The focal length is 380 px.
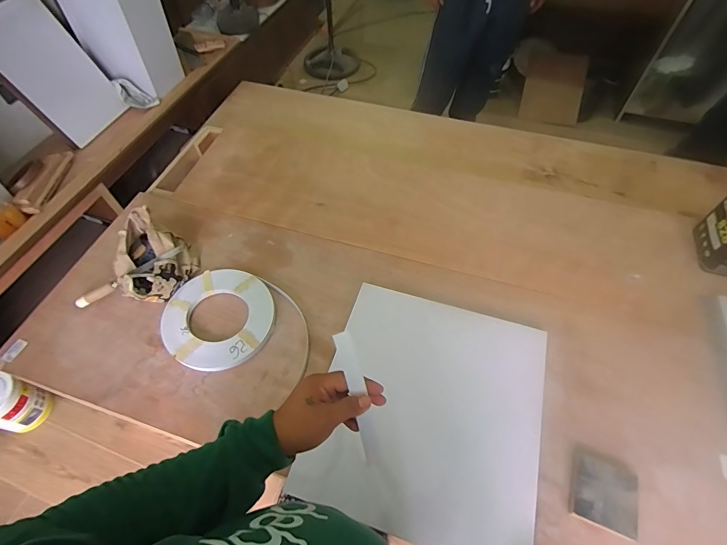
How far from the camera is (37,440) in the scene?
1392mm

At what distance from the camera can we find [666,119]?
2073 mm

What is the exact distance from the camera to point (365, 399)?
449mm

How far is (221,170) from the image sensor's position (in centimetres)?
124.5

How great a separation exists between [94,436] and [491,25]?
230.7 centimetres

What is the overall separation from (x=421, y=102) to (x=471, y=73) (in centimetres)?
27.9

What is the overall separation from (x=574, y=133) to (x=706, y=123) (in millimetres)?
713

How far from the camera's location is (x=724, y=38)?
1804 mm

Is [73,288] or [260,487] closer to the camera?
[260,487]

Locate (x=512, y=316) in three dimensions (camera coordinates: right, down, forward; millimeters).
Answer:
(375, 112, 950)

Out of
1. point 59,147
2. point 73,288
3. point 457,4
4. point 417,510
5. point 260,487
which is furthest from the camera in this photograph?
point 59,147

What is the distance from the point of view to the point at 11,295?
147.9cm

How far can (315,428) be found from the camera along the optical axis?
42.0 cm

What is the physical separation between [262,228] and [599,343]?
37.23 inches

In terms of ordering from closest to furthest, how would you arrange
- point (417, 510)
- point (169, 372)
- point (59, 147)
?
point (417, 510)
point (169, 372)
point (59, 147)

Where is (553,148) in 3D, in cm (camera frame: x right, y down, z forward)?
(80.1, -52.6, 159.1)

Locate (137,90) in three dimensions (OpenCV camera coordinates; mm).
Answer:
(-1049, -842, 1744)

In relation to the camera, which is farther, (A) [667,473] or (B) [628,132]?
(B) [628,132]

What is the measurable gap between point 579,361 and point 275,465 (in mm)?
763

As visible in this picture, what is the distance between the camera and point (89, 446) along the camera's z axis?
142.5 centimetres

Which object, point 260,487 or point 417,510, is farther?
point 417,510

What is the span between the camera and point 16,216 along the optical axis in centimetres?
142.8

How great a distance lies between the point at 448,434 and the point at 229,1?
8.299 feet
